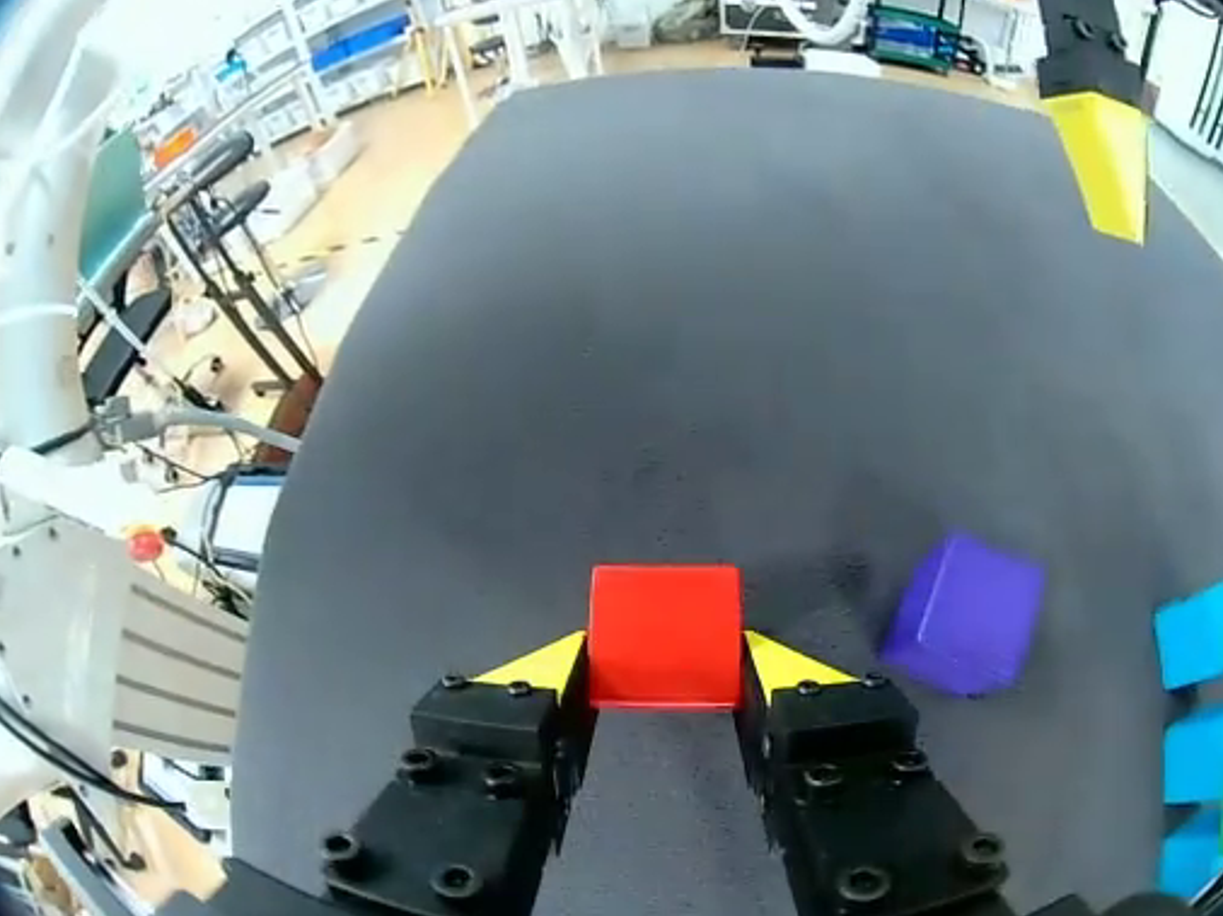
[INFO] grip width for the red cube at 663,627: 2.9 cm
